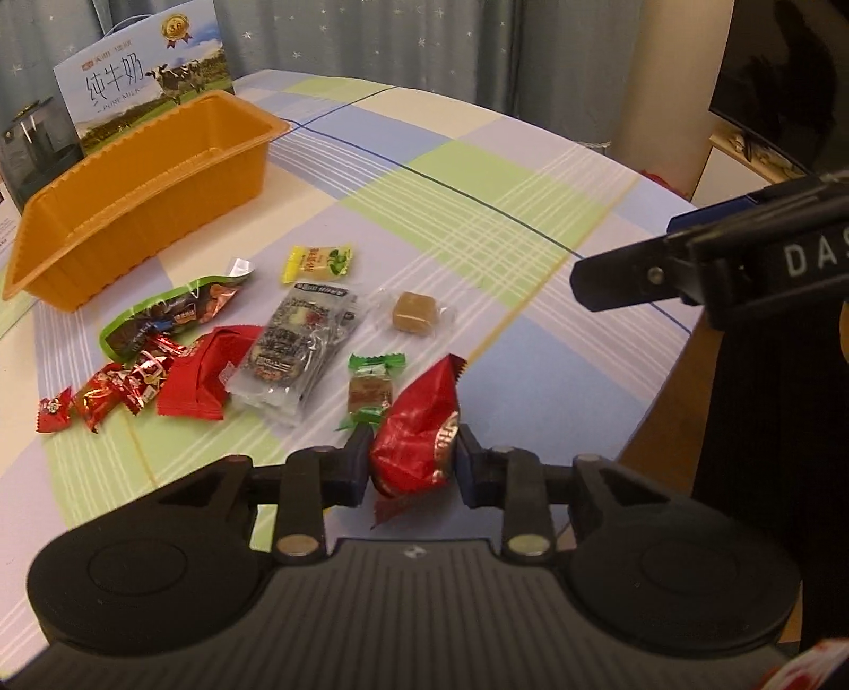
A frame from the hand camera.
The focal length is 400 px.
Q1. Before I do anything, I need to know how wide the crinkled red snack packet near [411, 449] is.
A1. 2.5 cm

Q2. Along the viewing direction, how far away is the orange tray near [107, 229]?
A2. 21.9 cm

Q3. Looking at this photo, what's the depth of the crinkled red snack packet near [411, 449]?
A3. 12.9 cm

